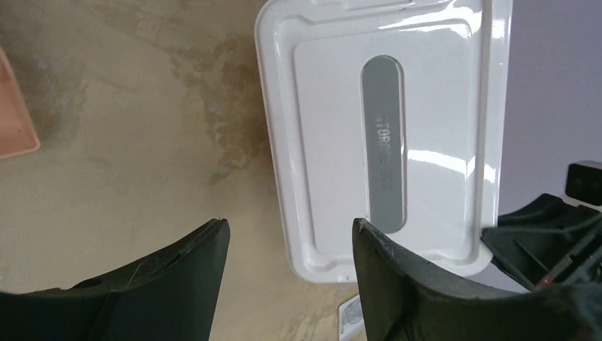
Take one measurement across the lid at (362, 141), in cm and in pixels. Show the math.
Real span ≈ 21.0 cm
Endpoints: (270, 141), (501, 141)
Apparent span = 501 − 270 = 231 px
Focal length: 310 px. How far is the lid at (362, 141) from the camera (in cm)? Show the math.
Distance = focal length × real span ÷ apparent span = 310 × 21.0 ÷ 231 = 28.2 cm
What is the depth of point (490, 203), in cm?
29.0
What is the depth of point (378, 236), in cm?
11.6
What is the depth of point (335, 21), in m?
0.256
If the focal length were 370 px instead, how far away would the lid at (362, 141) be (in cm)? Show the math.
Distance = focal length × real span ÷ apparent span = 370 × 21.0 ÷ 231 = 33.6 cm
